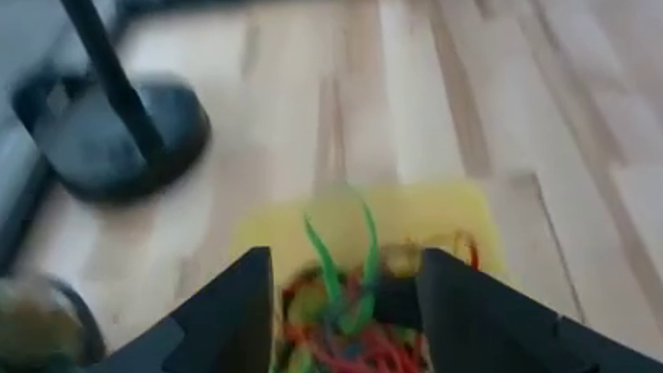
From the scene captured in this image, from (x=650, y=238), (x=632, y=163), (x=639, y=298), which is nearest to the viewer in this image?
(x=639, y=298)

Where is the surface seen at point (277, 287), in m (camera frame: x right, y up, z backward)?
(-0.031, -0.057, -0.300)

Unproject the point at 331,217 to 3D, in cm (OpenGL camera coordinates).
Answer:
(-0.1, -1.7, -28.8)

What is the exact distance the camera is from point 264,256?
102 millimetres

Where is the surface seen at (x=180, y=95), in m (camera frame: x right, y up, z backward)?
(-0.124, 0.074, -0.422)

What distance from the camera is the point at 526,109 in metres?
0.39

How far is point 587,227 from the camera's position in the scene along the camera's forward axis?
318 mm

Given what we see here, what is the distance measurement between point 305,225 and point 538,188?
156 mm

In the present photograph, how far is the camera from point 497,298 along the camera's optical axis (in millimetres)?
82

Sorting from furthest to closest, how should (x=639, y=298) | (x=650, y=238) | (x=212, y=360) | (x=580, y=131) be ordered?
(x=580, y=131) > (x=650, y=238) > (x=639, y=298) > (x=212, y=360)

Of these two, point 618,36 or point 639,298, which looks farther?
point 618,36

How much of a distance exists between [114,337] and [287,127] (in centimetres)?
19.9

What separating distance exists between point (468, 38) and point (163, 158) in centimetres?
27.4

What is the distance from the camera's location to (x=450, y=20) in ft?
1.58

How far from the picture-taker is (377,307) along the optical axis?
258mm

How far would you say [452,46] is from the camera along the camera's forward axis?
1.493 ft

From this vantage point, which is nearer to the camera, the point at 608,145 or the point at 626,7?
the point at 608,145

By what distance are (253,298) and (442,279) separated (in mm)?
33

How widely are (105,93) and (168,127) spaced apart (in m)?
0.07

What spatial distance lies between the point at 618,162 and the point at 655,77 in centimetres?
9.4

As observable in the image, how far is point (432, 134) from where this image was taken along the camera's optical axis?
388 millimetres

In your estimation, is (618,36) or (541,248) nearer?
(541,248)

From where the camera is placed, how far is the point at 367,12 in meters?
0.51
